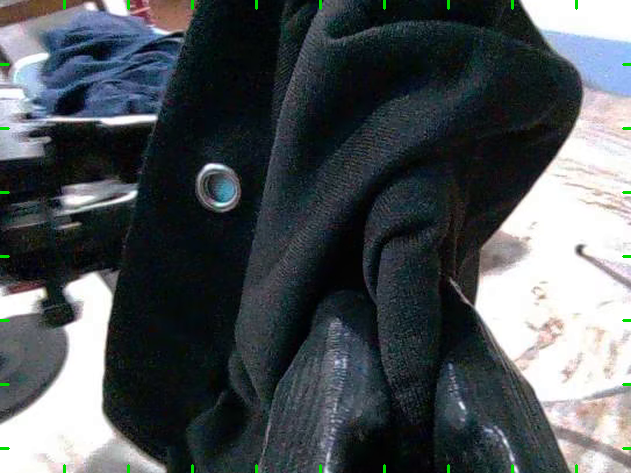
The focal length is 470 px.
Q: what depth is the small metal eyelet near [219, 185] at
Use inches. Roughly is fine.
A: 5 in
